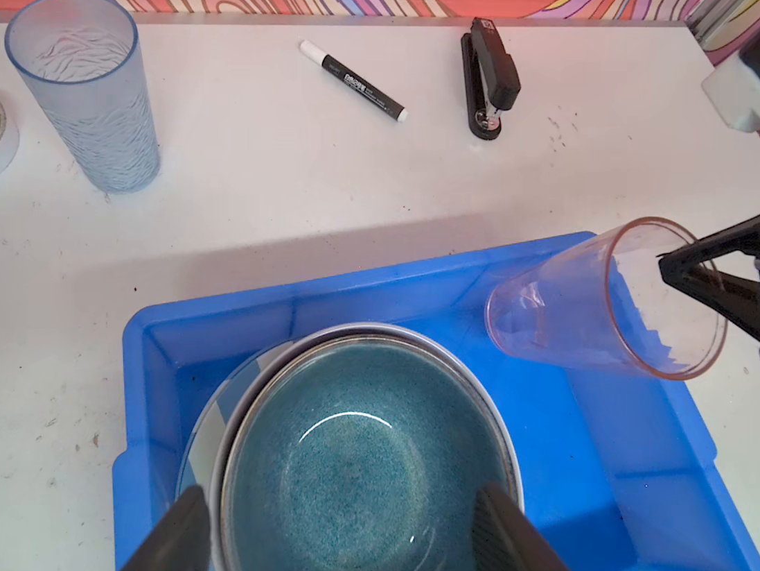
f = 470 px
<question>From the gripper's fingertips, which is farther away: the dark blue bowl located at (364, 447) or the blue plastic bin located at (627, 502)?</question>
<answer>blue plastic bin</answer>
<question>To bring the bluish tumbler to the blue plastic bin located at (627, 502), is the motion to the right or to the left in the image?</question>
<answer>right</answer>
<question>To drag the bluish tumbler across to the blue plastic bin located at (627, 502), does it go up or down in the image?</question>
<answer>down</answer>
